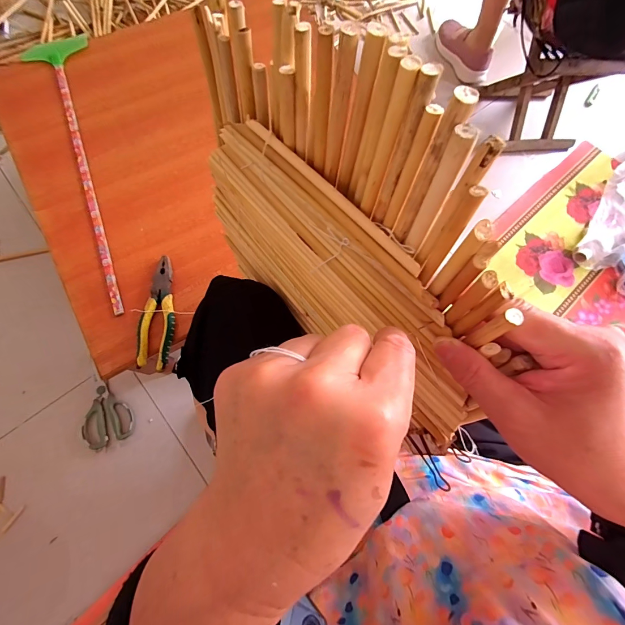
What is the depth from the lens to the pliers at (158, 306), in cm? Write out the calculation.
Edge pixels: (165, 255), (146, 365)
True span across the view ≈ 18.5 cm
Apparent span = sqrt((165 - 146)^2 + (365 - 255)^2) = 112 px
Focal length ≈ 320 px
Depth = focal length * true span / apparent span = 320 * 18.5 / 112 = 52.9 cm
